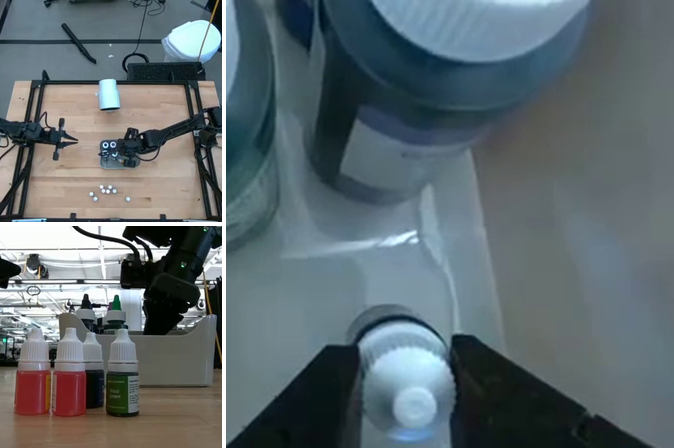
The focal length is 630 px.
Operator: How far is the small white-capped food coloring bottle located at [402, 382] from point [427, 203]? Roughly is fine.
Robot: approx. 3 inches
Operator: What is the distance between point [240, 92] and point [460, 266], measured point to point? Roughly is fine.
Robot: approx. 4 inches
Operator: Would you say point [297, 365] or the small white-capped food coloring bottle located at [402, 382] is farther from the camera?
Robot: point [297, 365]
